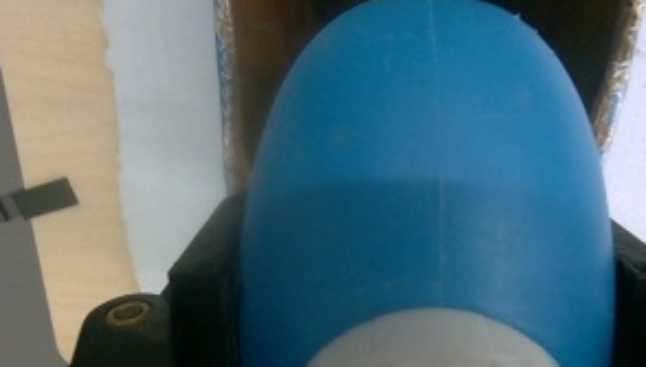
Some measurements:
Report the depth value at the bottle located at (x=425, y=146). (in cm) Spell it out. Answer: seven centimetres
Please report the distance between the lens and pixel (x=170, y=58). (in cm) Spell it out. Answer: thirty centimetres
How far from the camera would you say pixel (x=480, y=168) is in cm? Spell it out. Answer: seven centimetres
